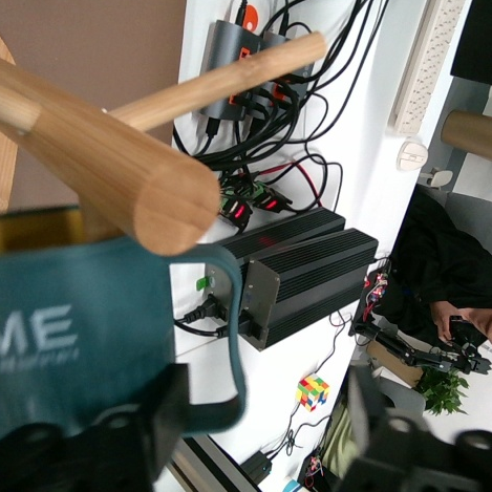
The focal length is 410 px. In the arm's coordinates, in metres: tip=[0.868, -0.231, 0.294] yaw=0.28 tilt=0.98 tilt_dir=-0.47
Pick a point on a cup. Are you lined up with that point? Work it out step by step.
Cup: pixel (50, 335)
Where the gripper would land if lowered vertically: (10, 170)
Offset right in the picture ≈ -0.051 m, after correcting for the viewing angle (in raw pixels, the point is right of the landing spot)
Offset up in the picture ≈ 0.068 m, after correcting for the viewing angle (in raw pixels, the point is below the landing spot)
Picture right, in the arm's axes = (cos(yaw), sin(yaw)) = (cos(0.28), sin(0.28)) = (0.961, 0.276)
Picture up, in the arm's axes = (-sin(yaw), cos(yaw)) = (-0.276, 0.961)
Move = offset right × picture right + offset up × picture up = -0.051 × (0.961, 0.276) + 0.068 × (-0.276, 0.961) = (-0.068, 0.051) m
Goal = tip + move = (0.868, -0.231) + (-0.068, 0.051) = (0.800, -0.180) m
Length of the move = √((-0.068)² + 0.051²) = 0.085 m
Lined up (within 0.02 m)? 0.085 ≥ 0.02, so no
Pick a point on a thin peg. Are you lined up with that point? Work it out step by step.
Thin peg: pixel (219, 82)
Where the gripper would land if lowered vertically: (10, 170)
Offset right in the picture ≈ 0.031 m
Offset up in the picture ≈ 0.108 m
Picture right, in the arm's axes = (cos(yaw), sin(yaw)) = (cos(0.28), sin(0.28)) = (0.961, 0.276)
Picture up, in the arm's axes = (-sin(yaw), cos(yaw)) = (-0.276, 0.961)
Move = offset right × picture right + offset up × picture up = 0.031 × (0.961, 0.276) + 0.108 × (-0.276, 0.961) = (0.000, 0.112) m
Goal = tip + move = (0.868, -0.231) + (0.000, 0.112) = (0.868, -0.119) m
Length of the move = √(0.000² + 0.112²) = 0.112 m
Lined up (within 0.02 m)? 0.112 ≥ 0.02, so no
